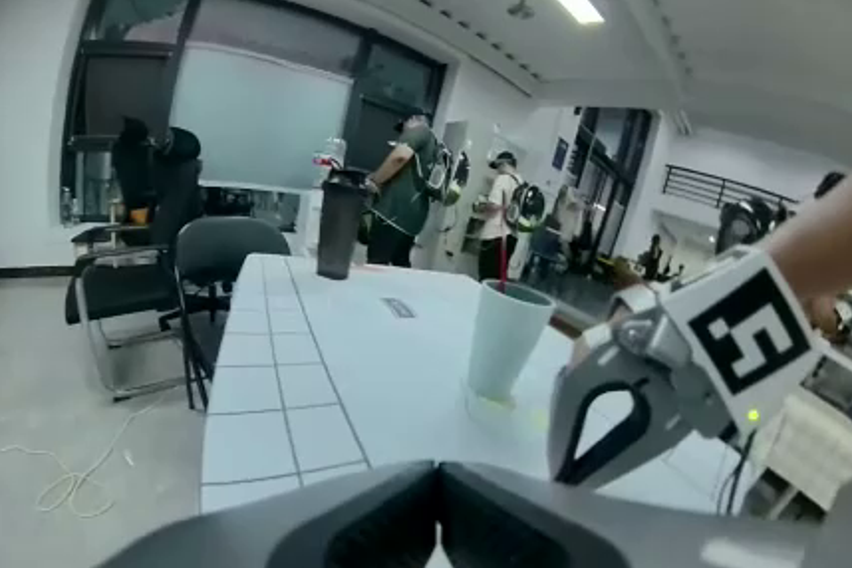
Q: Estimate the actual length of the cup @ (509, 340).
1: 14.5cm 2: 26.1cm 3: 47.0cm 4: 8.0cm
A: 1
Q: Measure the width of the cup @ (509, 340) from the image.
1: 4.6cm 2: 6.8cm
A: 2
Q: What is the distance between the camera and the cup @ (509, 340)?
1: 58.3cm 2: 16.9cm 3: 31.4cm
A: 3
